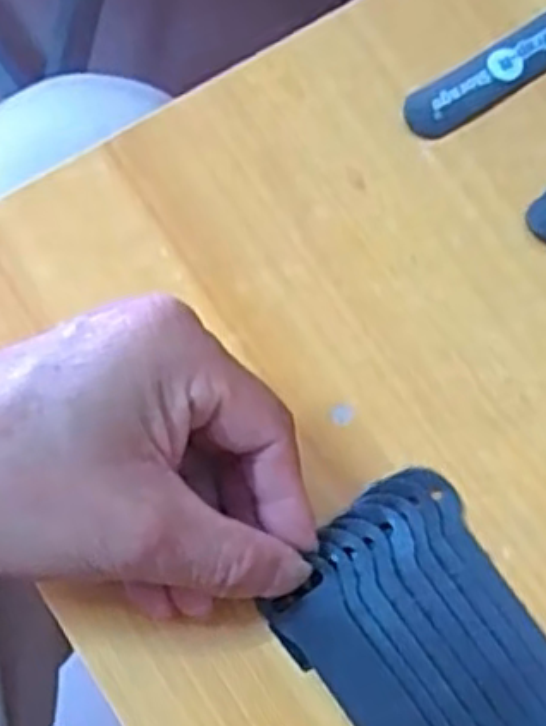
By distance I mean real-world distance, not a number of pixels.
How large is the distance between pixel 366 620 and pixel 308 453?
0.205 feet

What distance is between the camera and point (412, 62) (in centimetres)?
38.2

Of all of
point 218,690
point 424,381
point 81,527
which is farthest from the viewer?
point 424,381

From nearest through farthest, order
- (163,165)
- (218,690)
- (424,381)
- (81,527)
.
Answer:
(81,527) → (218,690) → (424,381) → (163,165)

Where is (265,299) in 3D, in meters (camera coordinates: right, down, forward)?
(-0.002, -0.021, 0.352)

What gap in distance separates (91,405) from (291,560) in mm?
78

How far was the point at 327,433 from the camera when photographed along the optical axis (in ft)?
1.075

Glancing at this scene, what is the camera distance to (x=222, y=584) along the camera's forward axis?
10.84 inches

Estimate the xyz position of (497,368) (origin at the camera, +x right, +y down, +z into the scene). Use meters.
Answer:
(0.076, 0.002, 0.331)

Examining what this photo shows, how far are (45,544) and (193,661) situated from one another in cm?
7.3

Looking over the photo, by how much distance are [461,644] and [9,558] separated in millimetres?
135

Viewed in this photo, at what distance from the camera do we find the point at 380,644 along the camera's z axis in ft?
0.939

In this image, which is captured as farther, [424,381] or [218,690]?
[424,381]

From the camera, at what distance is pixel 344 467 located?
32.2cm

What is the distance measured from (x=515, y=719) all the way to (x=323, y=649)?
0.063 metres

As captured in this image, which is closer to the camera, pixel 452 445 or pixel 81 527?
pixel 81 527

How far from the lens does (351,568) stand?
0.973 ft

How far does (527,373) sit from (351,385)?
60 millimetres

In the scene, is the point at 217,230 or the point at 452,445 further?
the point at 217,230

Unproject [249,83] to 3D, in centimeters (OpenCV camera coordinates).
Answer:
(-0.7, -10.0, 38.7)

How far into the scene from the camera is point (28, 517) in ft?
0.832

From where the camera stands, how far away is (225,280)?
355 millimetres

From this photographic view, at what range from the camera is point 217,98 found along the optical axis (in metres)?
0.387
